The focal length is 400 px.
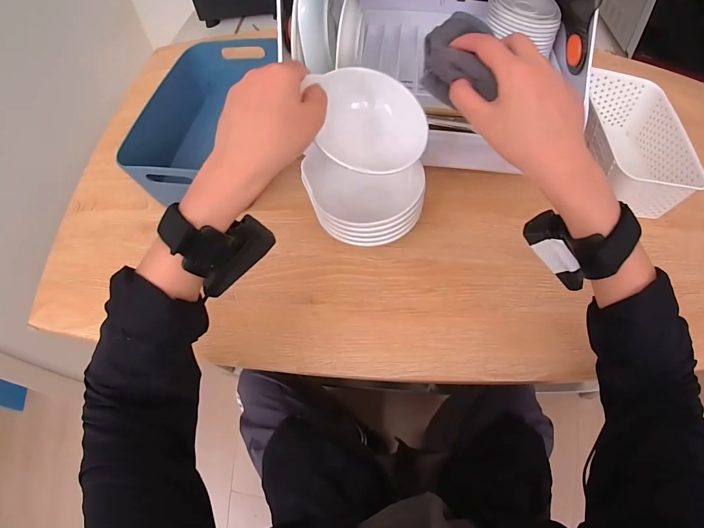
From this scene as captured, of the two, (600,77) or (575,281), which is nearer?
(575,281)

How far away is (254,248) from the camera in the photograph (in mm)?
310

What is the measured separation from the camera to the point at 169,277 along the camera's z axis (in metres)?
0.250

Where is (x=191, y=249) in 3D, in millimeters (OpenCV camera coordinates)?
(-106, -10, 249)

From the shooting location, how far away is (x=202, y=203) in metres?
0.251

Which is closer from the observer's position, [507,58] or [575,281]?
[507,58]

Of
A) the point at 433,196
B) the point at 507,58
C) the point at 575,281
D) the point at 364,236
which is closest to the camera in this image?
the point at 507,58

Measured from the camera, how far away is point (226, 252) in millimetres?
285

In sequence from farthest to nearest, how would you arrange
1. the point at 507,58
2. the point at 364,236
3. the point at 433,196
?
1. the point at 433,196
2. the point at 364,236
3. the point at 507,58

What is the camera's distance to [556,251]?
0.926ft

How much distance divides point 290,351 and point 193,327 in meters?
0.133

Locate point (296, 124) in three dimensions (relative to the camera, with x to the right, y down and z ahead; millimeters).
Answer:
(-40, -100, 271)

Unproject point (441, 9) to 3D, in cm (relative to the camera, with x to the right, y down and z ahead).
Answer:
(13.3, -38.4, 50.2)

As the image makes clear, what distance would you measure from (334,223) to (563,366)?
28.0 centimetres

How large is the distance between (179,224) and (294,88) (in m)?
0.127

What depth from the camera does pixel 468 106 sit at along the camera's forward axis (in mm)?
270

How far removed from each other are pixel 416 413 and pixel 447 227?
0.758 meters

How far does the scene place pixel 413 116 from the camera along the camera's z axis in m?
0.341

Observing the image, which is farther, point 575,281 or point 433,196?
point 433,196

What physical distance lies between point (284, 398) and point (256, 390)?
0.063 metres

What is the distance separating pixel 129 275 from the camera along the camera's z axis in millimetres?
256

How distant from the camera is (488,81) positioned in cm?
26.3

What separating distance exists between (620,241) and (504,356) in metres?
0.179
